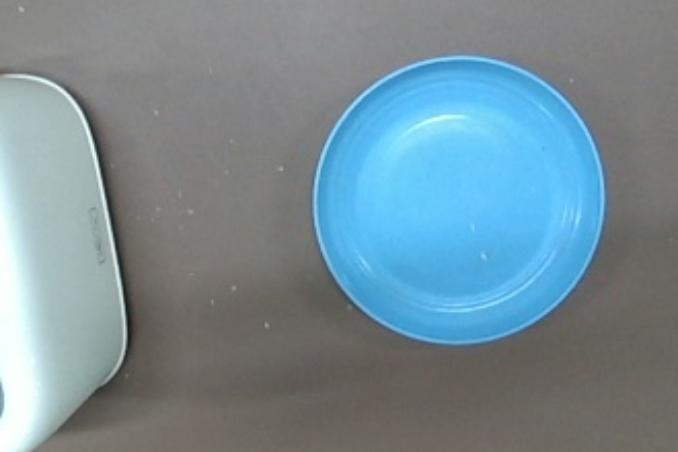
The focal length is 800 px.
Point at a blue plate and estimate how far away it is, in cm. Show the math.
Pixel: (459, 198)
Opposite edges: (313, 200), (605, 200)
Size in the image = 605 − 313 = 292 px
Real size ≈ 20.0 cm
Distance = focal length × real size ÷ size in the image = 800 × 20.0 ÷ 292 = 54.8 cm
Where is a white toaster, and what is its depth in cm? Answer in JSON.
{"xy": [42, 181], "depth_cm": 46.4}
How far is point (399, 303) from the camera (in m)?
0.57
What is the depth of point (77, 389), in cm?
48.1
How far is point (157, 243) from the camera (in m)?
0.58
